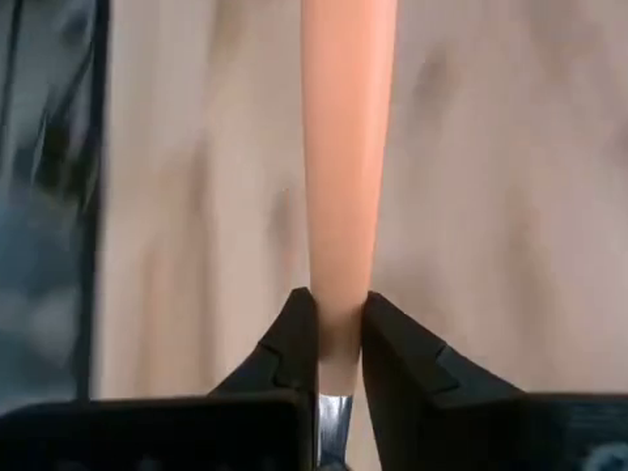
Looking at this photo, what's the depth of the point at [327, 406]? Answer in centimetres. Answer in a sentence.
Measured from the camera, the point at [327, 406] is 11.4 centimetres away.

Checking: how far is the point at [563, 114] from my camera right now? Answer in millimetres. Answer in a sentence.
Looking through the camera, the point at [563, 114] is about 214 millimetres away.

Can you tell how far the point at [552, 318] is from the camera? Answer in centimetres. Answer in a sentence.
From where the picture was taken, the point at [552, 318] is about 19.0 centimetres away.

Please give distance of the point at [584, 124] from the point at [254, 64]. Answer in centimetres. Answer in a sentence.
Going straight from the point at [584, 124] to the point at [254, 64] covers 21.2 centimetres.

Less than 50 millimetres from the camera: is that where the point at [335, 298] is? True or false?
False

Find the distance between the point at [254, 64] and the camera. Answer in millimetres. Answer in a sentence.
The z-distance from the camera to the point at [254, 64] is 304 millimetres.

